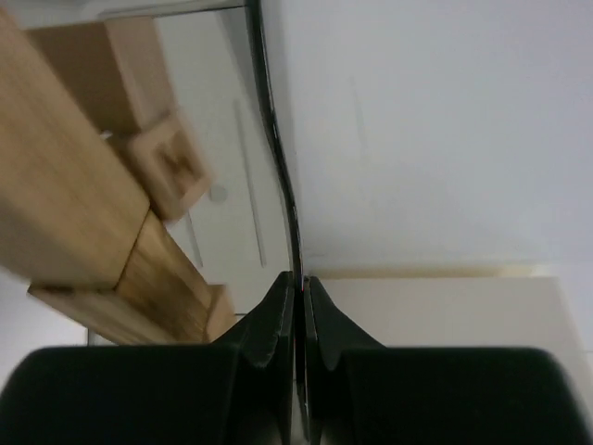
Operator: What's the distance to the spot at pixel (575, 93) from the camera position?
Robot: around 50.8cm
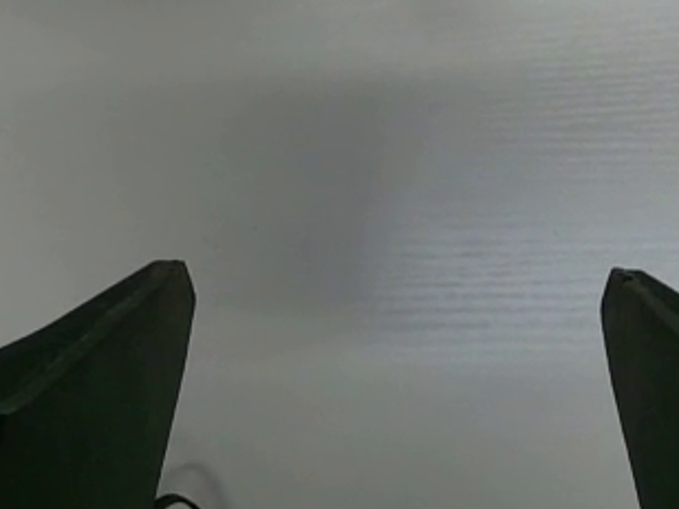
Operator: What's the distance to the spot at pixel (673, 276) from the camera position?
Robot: around 30.7cm
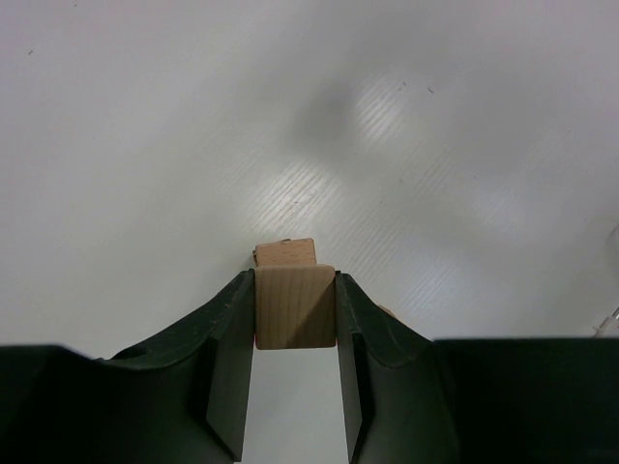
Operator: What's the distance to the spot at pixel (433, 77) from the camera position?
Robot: around 35.8cm
